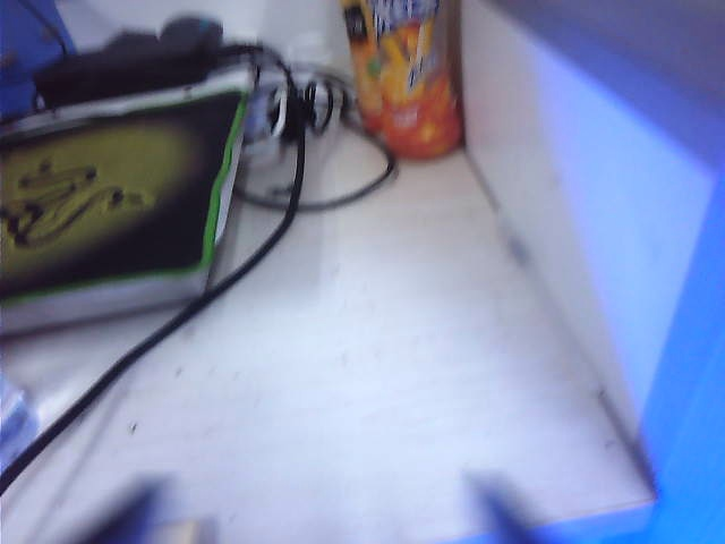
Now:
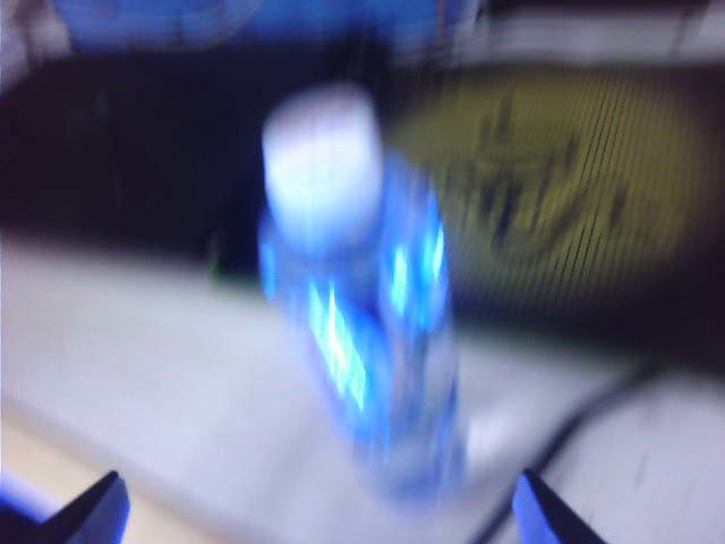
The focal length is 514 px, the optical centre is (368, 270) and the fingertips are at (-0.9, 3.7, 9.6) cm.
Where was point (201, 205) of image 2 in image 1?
out of view
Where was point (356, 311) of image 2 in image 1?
out of view
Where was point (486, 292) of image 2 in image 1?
[6, 276]
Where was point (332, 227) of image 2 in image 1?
out of view
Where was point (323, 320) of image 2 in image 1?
out of view
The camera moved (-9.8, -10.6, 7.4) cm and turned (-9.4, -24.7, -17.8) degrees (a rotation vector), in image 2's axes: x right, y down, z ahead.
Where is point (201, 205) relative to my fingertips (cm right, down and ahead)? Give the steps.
Same point in image 1: out of view, so can't triangulate
Depth: about 30.9 cm
Right of the camera = (x - centre x) * depth / focal length = (201 - 368) * 30.9 / 514 = -10.0 cm
Down from the camera = (y - centre y) * depth / focal length = (205 - 270) * 30.9 / 514 = -3.9 cm
From the fingertips = (right, down, depth) - fingertips = (-10.0, -3.9, 30.9) - (-0.9, 3.7, 9.6) = (-9.1, -7.6, 21.3) cm
Between the fingers? no
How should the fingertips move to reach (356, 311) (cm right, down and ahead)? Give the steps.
Same point in image 1: out of view, so can't triangulate
Depth: about 16.7 cm
Right of the camera = (x - centre x) * depth / focal length = (356 - 368) * 16.7 / 514 = -0.4 cm
Down from the camera = (y - centre y) * depth / focal length = (311 - 270) * 16.7 / 514 = 1.3 cm
From the fingertips = (right, down, depth) - fingertips = (-0.4, 1.3, 16.7) - (-0.9, 3.7, 9.6) = (0.5, -2.4, 7.1) cm
Between the fingers? no
